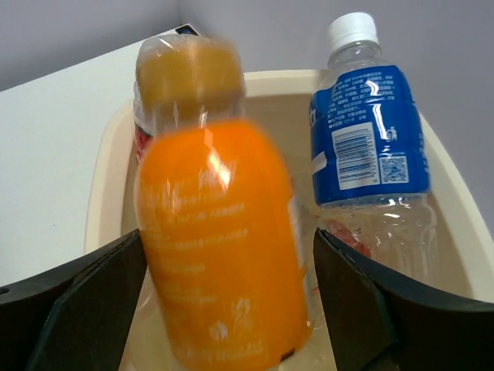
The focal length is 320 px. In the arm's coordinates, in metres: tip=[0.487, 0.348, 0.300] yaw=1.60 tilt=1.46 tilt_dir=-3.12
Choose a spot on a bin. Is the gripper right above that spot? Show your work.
Bin: pixel (464, 245)
Where the gripper would land: (230, 236)
Gap right in the picture ≈ 0.130 m
Gap up in the picture ≈ 0.009 m, ignoring height (the point only appears below the landing spot because of the viewpoint)
Picture right, in the arm's axes = (cos(yaw), sin(yaw)) = (cos(1.60), sin(1.60)) = (-0.029, 1.000)
Picture up, in the arm's axes = (-sin(yaw), cos(yaw)) = (-1.000, -0.029)
Move = gap right × picture right + gap up × picture up = 0.130 × (-0.029, 1.000) + 0.009 × (-1.000, -0.029) = (-0.013, 0.130) m
Target = tip + move = (0.487, 0.348) + (-0.013, 0.130) = (0.474, 0.478) m
Distance to move = √((-0.013)² + 0.130²) = 0.131 m
Lined up (within 0.02 m)? 0.131 ≥ 0.02, so no
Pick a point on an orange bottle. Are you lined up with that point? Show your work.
Orange bottle: pixel (220, 245)
Where the gripper would land: (230, 236)
Gap right in the picture ≈ -0.005 m
Gap up in the picture ≈ -0.019 m
Picture right, in the arm's axes = (cos(yaw), sin(yaw)) = (cos(1.60), sin(1.60)) = (-0.029, 1.000)
Picture up, in the arm's axes = (-sin(yaw), cos(yaw)) = (-1.000, -0.029)
Move = gap right × picture right + gap up × picture up = -0.005 × (-0.029, 1.000) + (-0.019) × (-1.000, -0.029) = (0.019, -0.004) m
Target = tip + move = (0.487, 0.348) + (0.019, -0.004) = (0.506, 0.344) m
Distance to move = √(0.019² + (-0.004)²) = 0.019 m
Lined up (within 0.02 m)? 0.019 < 0.02, so yes
